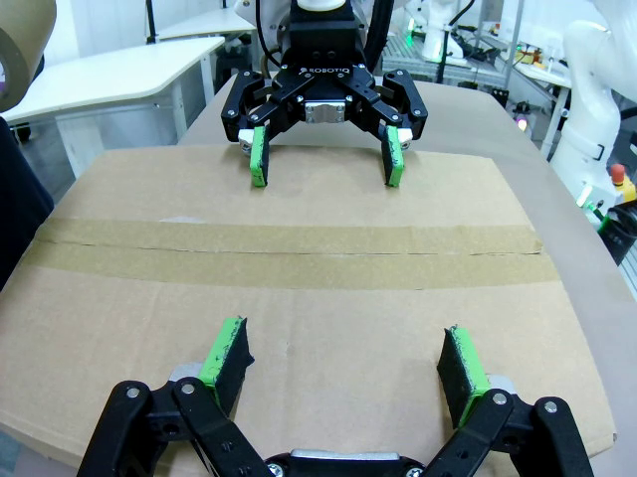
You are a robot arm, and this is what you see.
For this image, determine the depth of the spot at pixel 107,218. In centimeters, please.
Somewhere near 21.3 centimetres.

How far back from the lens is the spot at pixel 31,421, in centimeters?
Roughly 11.1 centimetres.

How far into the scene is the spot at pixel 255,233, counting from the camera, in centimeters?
Roughly 21.1 centimetres.

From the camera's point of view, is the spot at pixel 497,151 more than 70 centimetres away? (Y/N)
N.

